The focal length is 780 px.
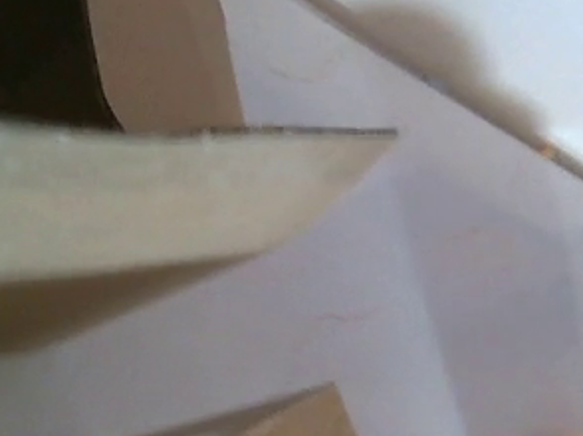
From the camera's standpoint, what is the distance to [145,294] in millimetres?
280

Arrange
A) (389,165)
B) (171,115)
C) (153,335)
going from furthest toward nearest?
(389,165) > (153,335) > (171,115)

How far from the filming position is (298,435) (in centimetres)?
23.8

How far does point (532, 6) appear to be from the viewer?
0.61 m

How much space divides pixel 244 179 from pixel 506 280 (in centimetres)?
48.8

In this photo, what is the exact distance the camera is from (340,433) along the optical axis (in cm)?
25.0

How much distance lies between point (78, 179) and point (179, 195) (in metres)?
0.03

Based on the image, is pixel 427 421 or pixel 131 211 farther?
pixel 427 421

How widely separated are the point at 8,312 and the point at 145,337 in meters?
0.16

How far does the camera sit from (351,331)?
1.648 feet

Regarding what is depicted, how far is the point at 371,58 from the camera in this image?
61.7 cm

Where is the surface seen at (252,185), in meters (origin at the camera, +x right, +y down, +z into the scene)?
(-0.009, -0.008, 0.199)

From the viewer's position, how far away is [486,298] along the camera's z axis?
611 millimetres

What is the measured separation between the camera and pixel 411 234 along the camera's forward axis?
0.58 meters

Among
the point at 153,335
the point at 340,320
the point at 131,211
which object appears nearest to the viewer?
the point at 131,211

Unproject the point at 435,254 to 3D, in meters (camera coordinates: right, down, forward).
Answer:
(0.109, 0.028, 0.587)

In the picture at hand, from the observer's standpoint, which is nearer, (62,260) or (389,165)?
(62,260)

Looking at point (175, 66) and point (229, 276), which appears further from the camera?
point (229, 276)

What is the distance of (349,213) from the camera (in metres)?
0.54

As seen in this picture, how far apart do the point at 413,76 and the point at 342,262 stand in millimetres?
208

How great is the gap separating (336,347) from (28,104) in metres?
0.23

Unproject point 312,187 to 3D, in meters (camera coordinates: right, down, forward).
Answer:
(0.006, -0.008, 0.216)

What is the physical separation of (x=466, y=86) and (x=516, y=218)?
0.426ft
